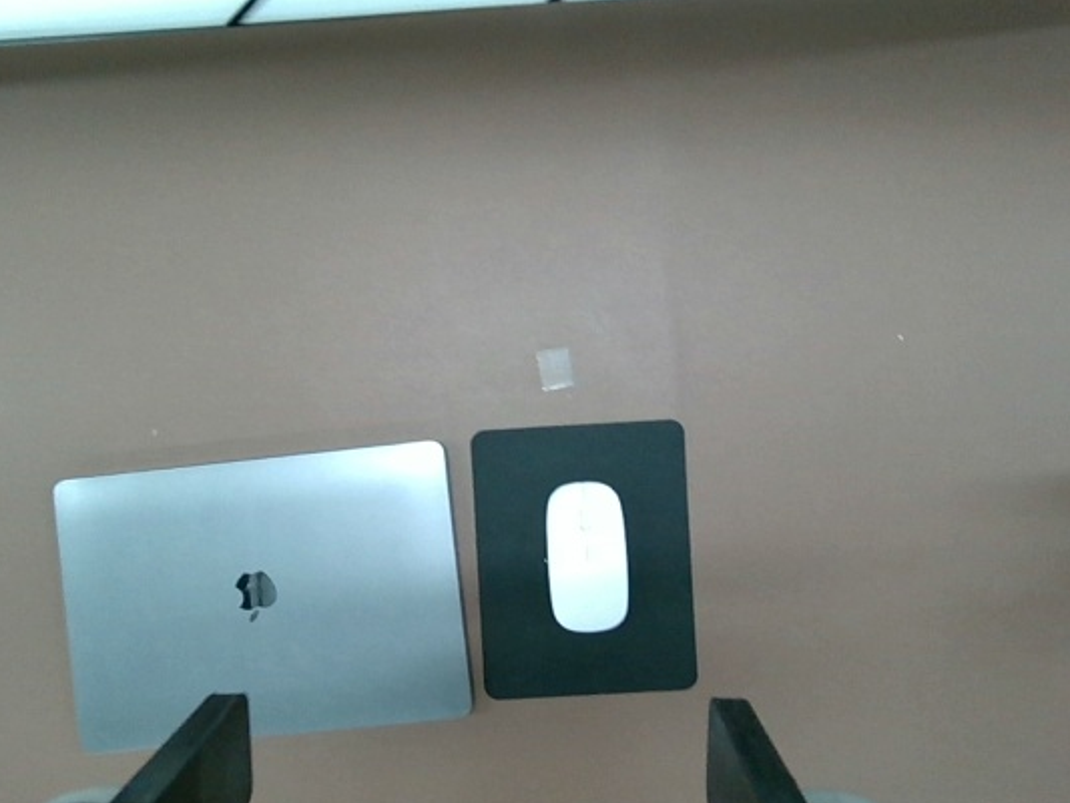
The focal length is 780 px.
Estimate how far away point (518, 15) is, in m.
0.593
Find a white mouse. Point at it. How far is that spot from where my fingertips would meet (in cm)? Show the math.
Where the fingertips would meet: at (481, 716), depth ≈ 16.4 cm
White mouse: at (585, 512), depth ≈ 59.3 cm
Forward = object depth - fingertip depth = 59.3 - 16.4 = 42.9 cm
Right of the fingertips ≈ 5.2 cm
Down from the fingertips ≈ 0.7 cm
Straight-line distance = √(forward² + right² + down²) = √(42.9² + 5.2² + 0.7²) = 43.2 cm
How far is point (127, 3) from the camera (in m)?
0.546
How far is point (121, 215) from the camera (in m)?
0.598
